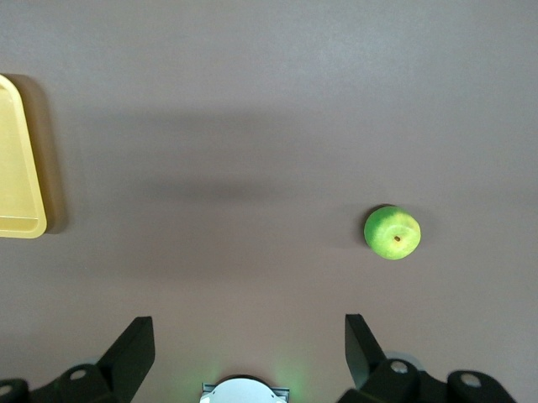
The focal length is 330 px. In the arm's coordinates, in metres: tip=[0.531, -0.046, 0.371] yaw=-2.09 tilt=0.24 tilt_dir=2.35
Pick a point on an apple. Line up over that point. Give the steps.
Apple: pixel (392, 232)
Going straight down, the gripper lands at: (276, 161)
Error right in the image ~ 0.175 m
Error up in the image ~ -0.094 m
Image right, in the arm's axes = (cos(yaw), sin(yaw)) = (cos(-2.09), sin(-2.09)) = (-0.496, -0.868)
Image up, in the arm's axes = (-sin(yaw), cos(yaw)) = (0.868, -0.496)
Move = error right * image right + error up * image up = 0.175 * (-0.496, -0.868) + (-0.094) * (0.868, -0.496) = (-0.168, -0.105) m
Target = tip + move = (0.531, -0.046) + (-0.168, -0.105) = (0.363, -0.151) m
Length of the move = sqrt((-0.168)**2 + (-0.105)**2) = 0.198 m
Lined up to begin with (within 0.02 m)? 0.198 >= 0.02, so no
